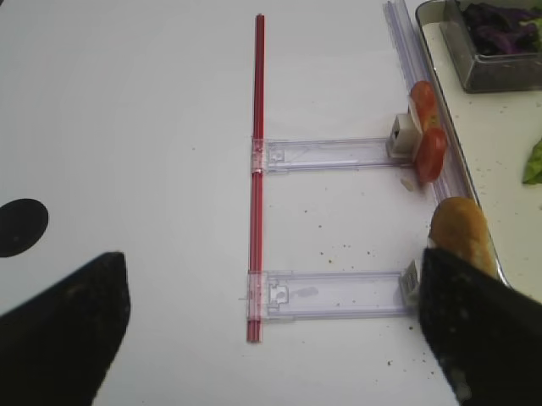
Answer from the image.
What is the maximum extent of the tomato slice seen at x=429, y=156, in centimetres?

4.8 centimetres

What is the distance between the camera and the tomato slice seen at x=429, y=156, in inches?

13.5 inches

